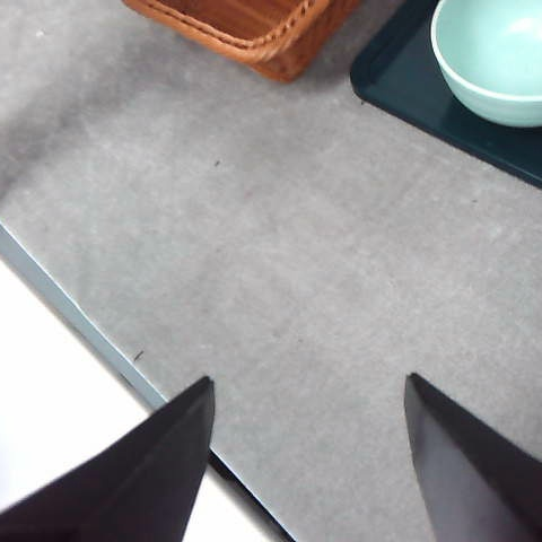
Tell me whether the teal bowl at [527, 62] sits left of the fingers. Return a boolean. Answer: False
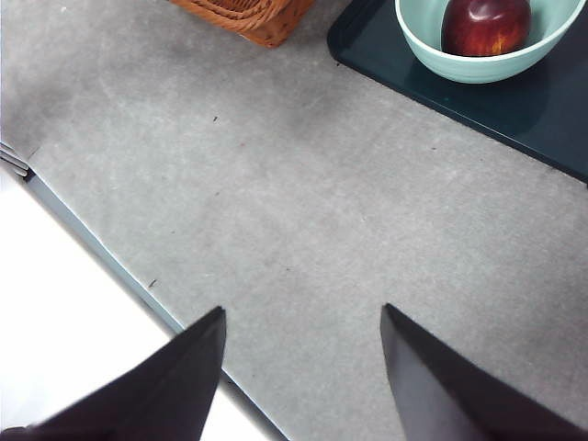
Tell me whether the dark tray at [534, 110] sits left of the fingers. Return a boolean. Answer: False
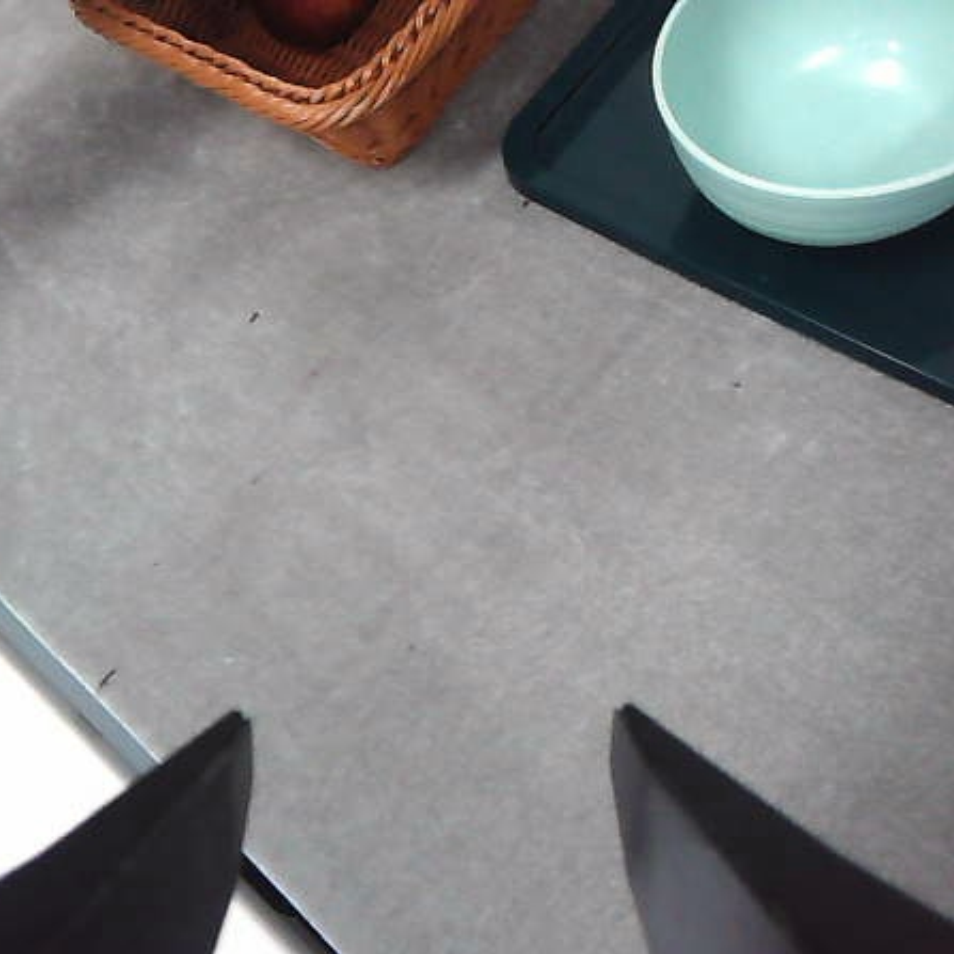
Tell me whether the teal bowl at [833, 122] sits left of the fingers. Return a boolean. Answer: False
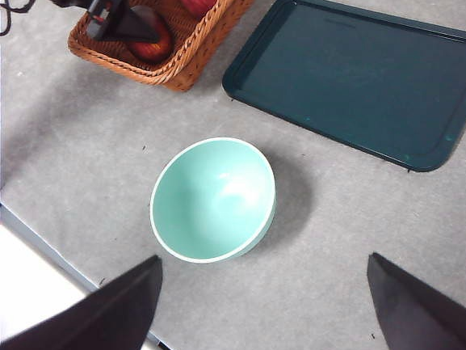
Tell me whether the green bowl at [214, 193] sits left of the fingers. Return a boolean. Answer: True
